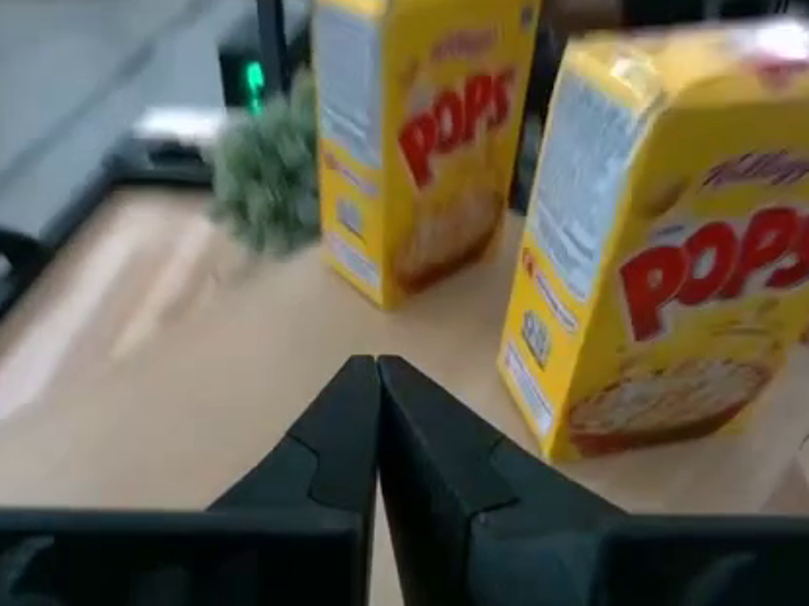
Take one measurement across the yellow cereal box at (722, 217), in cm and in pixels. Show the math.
True size ~ 12.5 cm
Endpoints: (675, 438), (765, 23)
Size in the image = sqrt((765 - 675)**2 + (438 - 23)**2) = 425 px
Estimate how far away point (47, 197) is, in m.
2.309
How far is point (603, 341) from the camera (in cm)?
17.3
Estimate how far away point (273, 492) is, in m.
0.061
